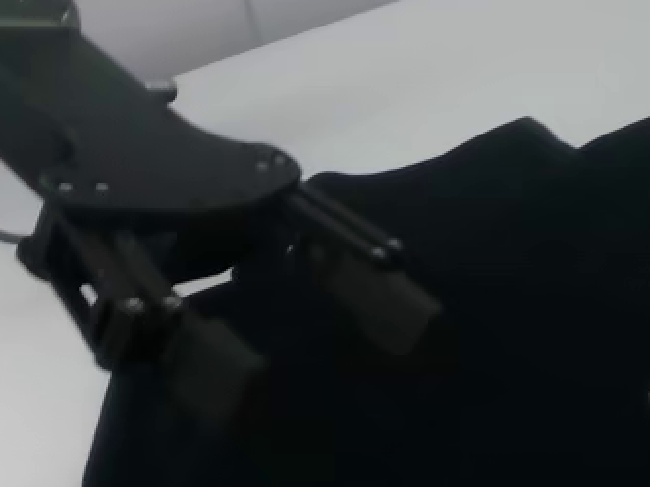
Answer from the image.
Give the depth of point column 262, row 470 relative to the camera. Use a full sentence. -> The estimated depth of point column 262, row 470 from the camera is 41 cm.
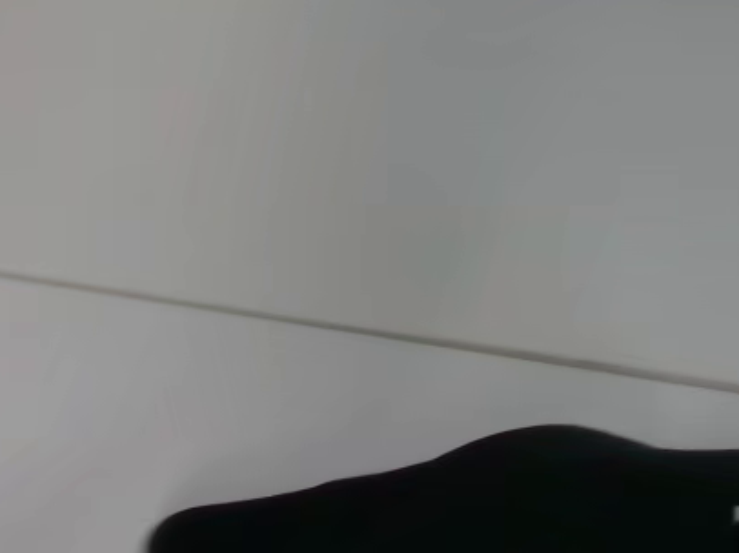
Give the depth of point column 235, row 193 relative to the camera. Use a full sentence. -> The estimated depth of point column 235, row 193 from the camera is 55 cm.
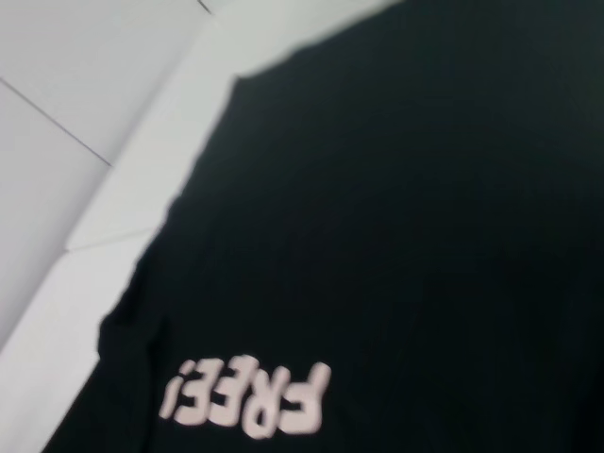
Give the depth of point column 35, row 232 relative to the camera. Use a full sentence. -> The estimated depth of point column 35, row 232 from the camera is 91 cm.
